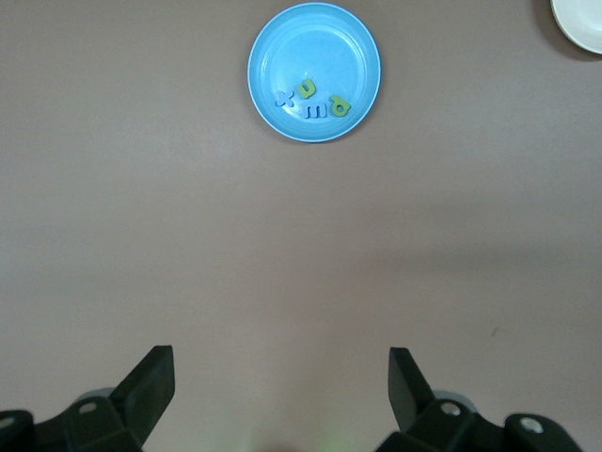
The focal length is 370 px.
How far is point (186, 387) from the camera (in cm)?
67.5
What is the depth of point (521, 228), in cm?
59.5
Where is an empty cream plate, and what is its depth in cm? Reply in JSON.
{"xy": [584, 19], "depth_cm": 52.9}
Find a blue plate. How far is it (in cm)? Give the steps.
Pixel: (315, 43)
Edges: (247, 72), (381, 72)
Apparent span = 381 - 247 = 134 px
Actual span ≈ 20.1 cm
Distance from the camera = focal length * actual span / apparent span = 370 * 20.1 / 134 = 55.5 cm
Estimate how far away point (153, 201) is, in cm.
61.6
